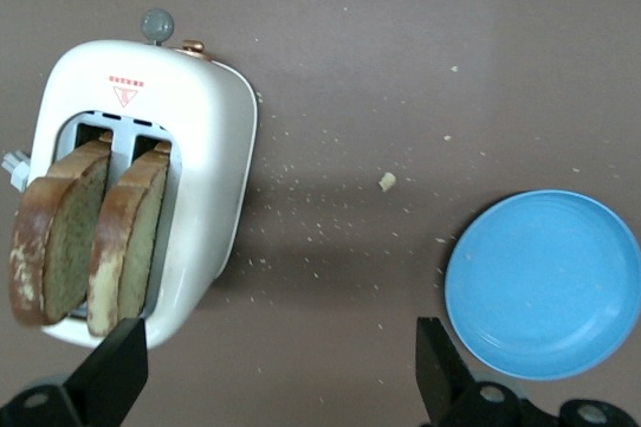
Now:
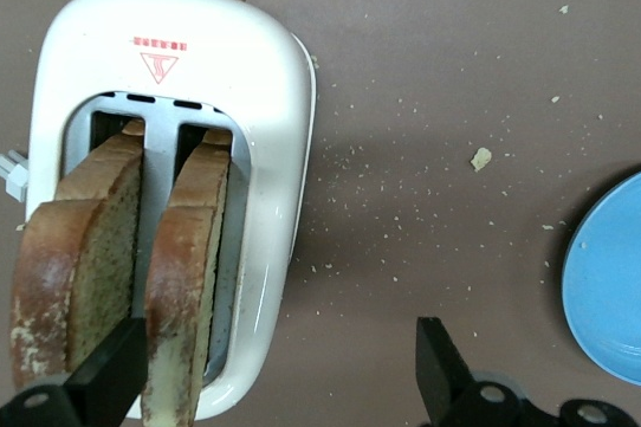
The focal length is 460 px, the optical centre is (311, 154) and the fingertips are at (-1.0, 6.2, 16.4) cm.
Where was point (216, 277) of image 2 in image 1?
[154, 245]
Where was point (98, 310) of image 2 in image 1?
[67, 253]
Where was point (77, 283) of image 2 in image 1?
[54, 226]
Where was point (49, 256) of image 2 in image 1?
[38, 208]
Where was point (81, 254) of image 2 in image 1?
[58, 209]
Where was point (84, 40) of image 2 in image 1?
[77, 75]
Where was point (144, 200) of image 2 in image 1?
[108, 186]
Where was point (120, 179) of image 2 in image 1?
[90, 168]
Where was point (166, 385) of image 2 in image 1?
[103, 294]
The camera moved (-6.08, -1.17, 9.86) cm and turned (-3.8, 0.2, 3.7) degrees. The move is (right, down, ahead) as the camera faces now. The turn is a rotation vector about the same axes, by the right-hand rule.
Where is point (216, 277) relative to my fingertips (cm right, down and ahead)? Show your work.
In image 1: (154, 245)
Lens distortion: small
Without the rotation = (154, 245) rotated by (3.8, -0.2, -3.7) degrees = (159, 224)
Parallax in x = 159 - 216 = -57 px
Pixels from centre = 159 - 311 = -152 px
Depth = (focal length · move right - pixels from centre · move ahead) / parallax = (460 · (-6.08) - (-152) · 9.86) / (-57) = (-2796.8 - (-1498.72)) / (-57) = -1298.08 / (-57) = 22.8 cm
Right of the camera = (x - centre x) · depth / focal length = (216 - 311) · 22.8 / 460 = -4.7 cm
Down from the camera = (y - centre y) · depth / focal length = (277 - 154) · 22.8 / 460 = 6.1 cm
From the fingertips = (right, down, depth) - fingertips = (-4.7, 6.1, 22.8) - (-1.0, 6.2, 16.4) = (-3.7, -0.1, 6.4) cm
If I closed now, would that point be between the fingertips? no
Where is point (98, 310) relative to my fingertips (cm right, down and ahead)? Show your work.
In image 1: (67, 253)
Lens distortion: small
Without the rotation = (67, 253) rotated by (3.8, -0.2, -3.7) degrees = (74, 237)
Parallax in y = 237 - 310 = -73 px
Pixels from centre = 237 - 154 = 83 px
Depth = (focal length · move down - pixels from centre · move ahead) / parallax = (460 · (-1.17) - 83 · 9.86) / (-73) = (-538.2 - 818.38) / (-73) = -1356.58 / (-73) = 18.6 cm
Right of the camera = (x - centre x) · depth / focal length = (98 - 311) · 18.6 / 460 = -8.6 cm
Down from the camera = (y - centre y) · depth / focal length = (310 - 154) · 18.6 / 460 = 6.3 cm
From the fingertips = (right, down, depth) - fingertips = (-8.6, 6.3, 18.6) - (-1.0, 6.2, 16.4) = (-7.6, 0.1, 2.2) cm
If I closed now, would that point be between the fingertips? no
